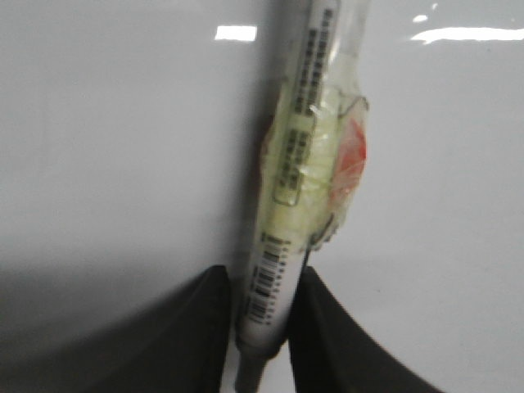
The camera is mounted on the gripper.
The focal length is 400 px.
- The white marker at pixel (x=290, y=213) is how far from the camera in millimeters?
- about 91 mm
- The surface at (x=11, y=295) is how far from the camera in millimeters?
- about 106 mm
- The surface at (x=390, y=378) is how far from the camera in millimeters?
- about 66 mm
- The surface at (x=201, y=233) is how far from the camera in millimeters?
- about 110 mm
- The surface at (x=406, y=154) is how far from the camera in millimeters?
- about 123 mm
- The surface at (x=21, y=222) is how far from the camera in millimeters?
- about 100 mm
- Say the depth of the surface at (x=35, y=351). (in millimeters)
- about 114 mm
